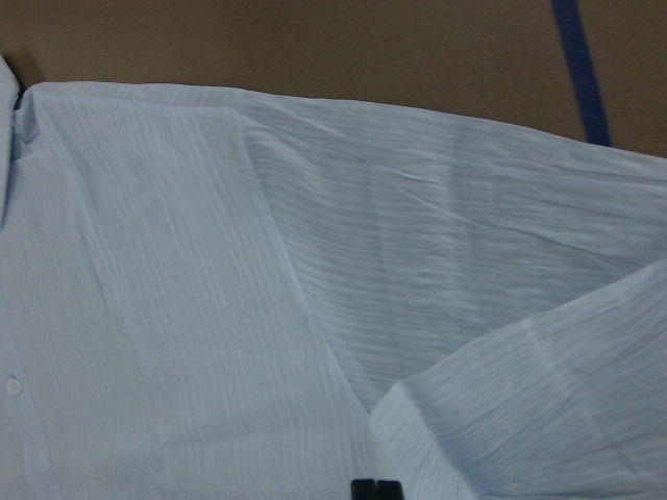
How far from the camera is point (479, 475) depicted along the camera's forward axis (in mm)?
233

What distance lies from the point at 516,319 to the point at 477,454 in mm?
68

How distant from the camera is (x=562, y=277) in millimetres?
231

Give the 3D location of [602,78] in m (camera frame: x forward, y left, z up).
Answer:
(0.217, -0.121, 0.077)

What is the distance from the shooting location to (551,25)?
8.71 inches

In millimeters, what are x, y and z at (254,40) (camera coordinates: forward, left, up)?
(267, 44, 116)

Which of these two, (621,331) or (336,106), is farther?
(336,106)

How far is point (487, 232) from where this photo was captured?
0.786 ft

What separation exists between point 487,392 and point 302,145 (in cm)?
15.7

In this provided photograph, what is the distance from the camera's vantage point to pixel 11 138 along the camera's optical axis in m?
0.326

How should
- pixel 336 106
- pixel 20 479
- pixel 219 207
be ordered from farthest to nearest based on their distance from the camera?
pixel 20 479
pixel 219 207
pixel 336 106

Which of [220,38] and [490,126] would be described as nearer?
[490,126]

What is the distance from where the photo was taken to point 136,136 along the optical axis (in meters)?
0.297

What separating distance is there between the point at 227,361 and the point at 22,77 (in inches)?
9.29

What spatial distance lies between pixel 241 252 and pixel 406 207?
0.099 m

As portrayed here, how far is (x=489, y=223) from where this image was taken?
239mm

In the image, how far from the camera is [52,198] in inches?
12.74

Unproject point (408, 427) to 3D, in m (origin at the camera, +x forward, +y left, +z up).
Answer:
(0.214, -0.033, -0.080)

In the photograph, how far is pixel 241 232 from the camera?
27.8cm

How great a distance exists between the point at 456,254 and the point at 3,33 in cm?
33.1

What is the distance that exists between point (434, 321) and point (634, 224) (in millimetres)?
103

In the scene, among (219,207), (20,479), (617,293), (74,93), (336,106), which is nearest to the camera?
(617,293)

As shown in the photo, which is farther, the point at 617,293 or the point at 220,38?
the point at 220,38
